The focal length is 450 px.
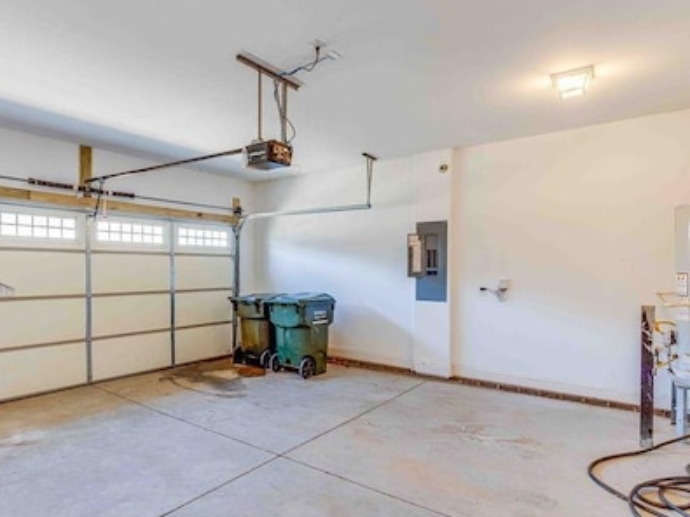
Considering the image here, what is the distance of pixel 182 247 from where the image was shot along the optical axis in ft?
20.0

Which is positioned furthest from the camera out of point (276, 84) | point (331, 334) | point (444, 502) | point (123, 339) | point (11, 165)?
point (331, 334)

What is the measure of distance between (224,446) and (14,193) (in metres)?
3.41

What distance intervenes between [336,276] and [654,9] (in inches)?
173

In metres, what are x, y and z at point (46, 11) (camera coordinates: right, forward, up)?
(-1.65, 2.41, 1.36)

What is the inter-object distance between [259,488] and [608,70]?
367 centimetres

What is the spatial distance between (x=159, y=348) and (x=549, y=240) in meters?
4.80

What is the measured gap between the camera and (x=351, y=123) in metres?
4.52

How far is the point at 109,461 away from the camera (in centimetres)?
289

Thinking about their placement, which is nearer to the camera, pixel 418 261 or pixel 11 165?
pixel 11 165

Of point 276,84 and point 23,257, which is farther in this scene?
point 23,257

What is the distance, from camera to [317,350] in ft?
18.6

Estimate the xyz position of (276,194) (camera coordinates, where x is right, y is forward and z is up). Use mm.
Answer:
(-1099, 7056, 968)

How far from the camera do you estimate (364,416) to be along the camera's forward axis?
406cm

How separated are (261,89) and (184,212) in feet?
10.2

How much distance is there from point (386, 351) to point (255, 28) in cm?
431

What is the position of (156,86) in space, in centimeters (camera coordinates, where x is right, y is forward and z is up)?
(-149, 348, 133)

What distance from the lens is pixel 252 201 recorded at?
287 inches

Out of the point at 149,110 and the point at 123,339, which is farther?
the point at 123,339

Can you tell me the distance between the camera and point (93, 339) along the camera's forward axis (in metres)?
4.96

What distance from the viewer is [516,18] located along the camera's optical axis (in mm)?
2787

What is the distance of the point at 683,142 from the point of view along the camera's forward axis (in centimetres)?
444

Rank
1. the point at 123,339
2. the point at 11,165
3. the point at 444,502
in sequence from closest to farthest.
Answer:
1. the point at 444,502
2. the point at 11,165
3. the point at 123,339
